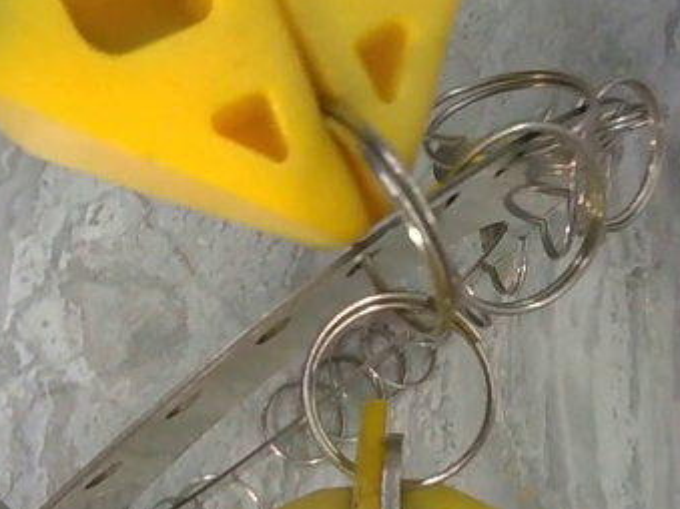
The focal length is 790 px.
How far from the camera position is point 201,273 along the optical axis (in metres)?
0.22

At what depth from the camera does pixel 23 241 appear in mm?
218

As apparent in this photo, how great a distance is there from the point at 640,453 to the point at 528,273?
0.192 feet

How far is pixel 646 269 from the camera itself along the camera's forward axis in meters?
0.23

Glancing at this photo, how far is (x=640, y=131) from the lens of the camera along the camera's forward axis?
0.25 meters

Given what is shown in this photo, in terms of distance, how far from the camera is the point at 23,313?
0.695 feet

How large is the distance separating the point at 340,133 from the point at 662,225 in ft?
0.66

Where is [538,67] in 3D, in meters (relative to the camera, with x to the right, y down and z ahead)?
(0.065, -0.061, 0.252)

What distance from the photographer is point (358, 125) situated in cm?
6.3

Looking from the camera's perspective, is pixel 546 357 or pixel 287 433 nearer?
pixel 287 433

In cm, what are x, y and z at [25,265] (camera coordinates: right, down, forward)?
(-8.5, 0.3, 21.6)

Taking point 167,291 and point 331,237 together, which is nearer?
point 331,237

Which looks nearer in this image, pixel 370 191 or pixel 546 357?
pixel 370 191

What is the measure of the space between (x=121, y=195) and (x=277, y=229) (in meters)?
0.16

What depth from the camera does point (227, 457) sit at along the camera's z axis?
0.20 metres

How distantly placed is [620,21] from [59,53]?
0.803 ft

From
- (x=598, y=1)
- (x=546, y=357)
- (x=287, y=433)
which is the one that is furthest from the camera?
(x=598, y=1)

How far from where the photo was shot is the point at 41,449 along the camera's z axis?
0.20 meters

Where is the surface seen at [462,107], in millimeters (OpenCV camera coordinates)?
(36, -43, 228)

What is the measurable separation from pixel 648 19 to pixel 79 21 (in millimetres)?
243

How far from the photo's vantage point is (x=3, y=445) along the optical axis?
0.20m

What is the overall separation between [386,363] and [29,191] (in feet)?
0.36

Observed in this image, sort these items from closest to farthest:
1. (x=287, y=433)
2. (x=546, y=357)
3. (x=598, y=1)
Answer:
(x=287, y=433) → (x=546, y=357) → (x=598, y=1)
